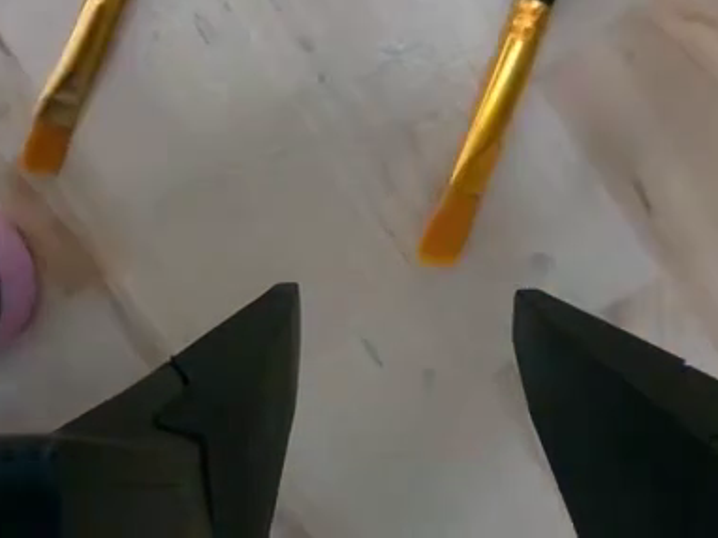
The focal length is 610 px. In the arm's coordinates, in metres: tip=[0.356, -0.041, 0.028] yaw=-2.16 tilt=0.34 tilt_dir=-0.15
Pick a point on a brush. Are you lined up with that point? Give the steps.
Brush: pixel (450, 226)
Going straight down, the gripper lands at: (415, 291)
Offset right in the picture ≈ 0.007 m
Offset up in the picture ≈ 0.014 m
Picture right, in the arm's axes = (cos(yaw), sin(yaw)) = (cos(-2.16), sin(-2.16)) = (-0.556, -0.831)
Picture up, in the arm's axes = (-sin(yaw), cos(yaw)) = (0.831, -0.556)
Move = offset right · picture right + offset up · picture up = 0.007 · (-0.556, -0.831) + 0.014 · (0.831, -0.556) = (0.008, -0.014) m
Target = tip + move = (0.356, -0.041) + (0.008, -0.014) = (0.364, -0.055) m
Length of the move = √(0.008² + (-0.014)²) = 0.016 m
Lined up (within 0.02 m)? 0.016 < 0.02, so yes
